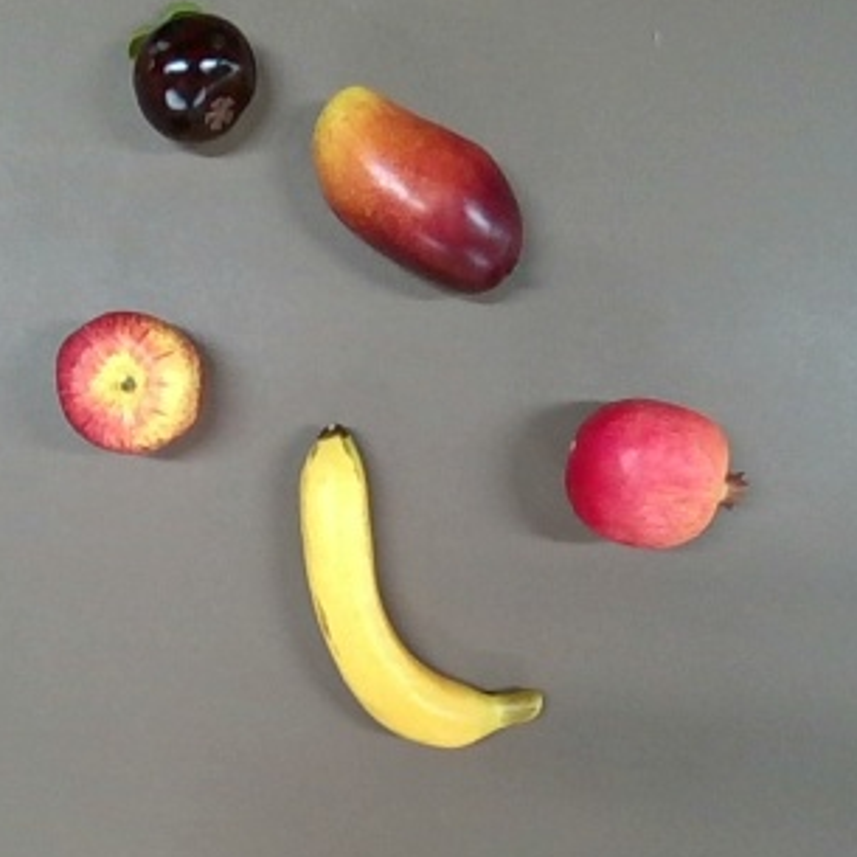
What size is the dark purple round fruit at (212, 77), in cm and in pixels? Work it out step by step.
Physical size ≈ 6.0 cm
Endpoints: (133, 77), (257, 77)
Size in pixels = 257 − 133 = 124 px
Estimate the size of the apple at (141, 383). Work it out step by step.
Physical size ≈ 7.0 cm
Endpoints: (57, 383), (200, 383)
Size in pixels = 200 − 57 = 143 px
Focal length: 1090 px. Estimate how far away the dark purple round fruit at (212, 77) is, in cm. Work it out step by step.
Distance = focal length × physical size ÷ size in pixels = 1090 × 6.0 ÷ 124 = 52.7 cm
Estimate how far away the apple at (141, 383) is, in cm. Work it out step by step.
Distance = focal length × physical size ÷ size in pixels = 1090 × 7.0 ÷ 143 = 53.4 cm
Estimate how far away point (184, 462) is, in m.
0.598
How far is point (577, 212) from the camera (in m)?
0.569
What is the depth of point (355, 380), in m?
0.588
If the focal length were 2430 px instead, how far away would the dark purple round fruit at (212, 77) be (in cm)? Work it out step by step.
Distance = focal length × physical size ÷ size in pixels = 2430 × 6.0 ÷ 124 = 117.6 cm
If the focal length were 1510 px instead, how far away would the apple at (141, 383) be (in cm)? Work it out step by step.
Distance = focal length × physical size ÷ size in pixels = 1510 × 7.0 ÷ 143 = 73.9 cm
